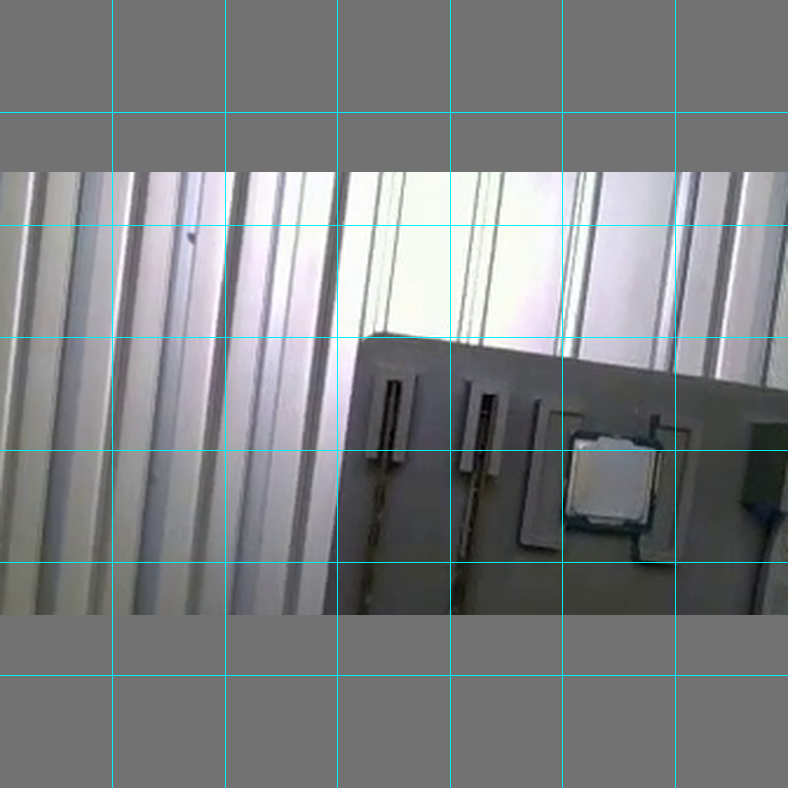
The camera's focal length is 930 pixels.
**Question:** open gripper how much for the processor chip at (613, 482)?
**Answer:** 34 mm.

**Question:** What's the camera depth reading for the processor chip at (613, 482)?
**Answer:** 358 mm.

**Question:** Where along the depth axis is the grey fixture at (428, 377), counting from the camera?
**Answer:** 364 mm.

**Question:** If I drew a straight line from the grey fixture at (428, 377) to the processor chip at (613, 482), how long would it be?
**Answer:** 83 mm.

